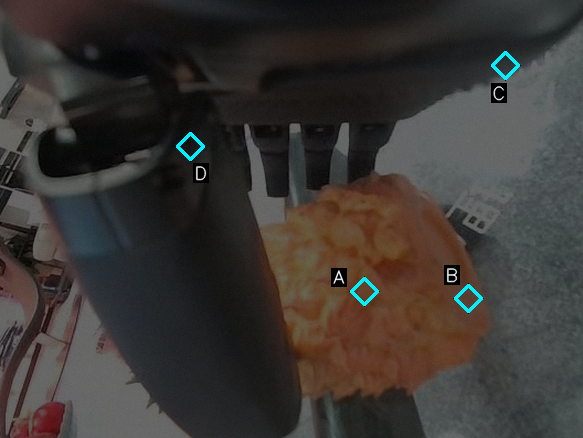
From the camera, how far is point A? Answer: It's roughly 103 mm from the lens.
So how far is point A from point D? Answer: It's about 74 mm.
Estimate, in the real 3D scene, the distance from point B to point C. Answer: 90 mm
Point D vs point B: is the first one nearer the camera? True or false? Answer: true
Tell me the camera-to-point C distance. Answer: About 52 mm.
